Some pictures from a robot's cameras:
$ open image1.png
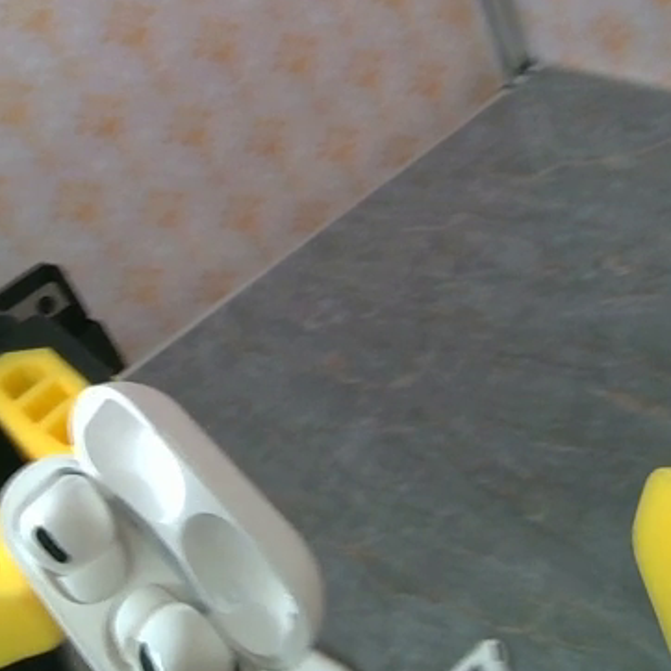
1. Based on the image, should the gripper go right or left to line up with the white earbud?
Left.
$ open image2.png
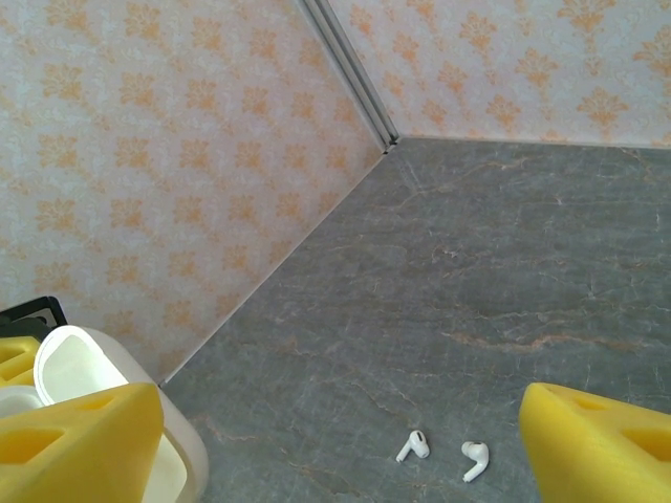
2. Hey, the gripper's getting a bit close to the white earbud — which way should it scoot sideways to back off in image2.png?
Left.
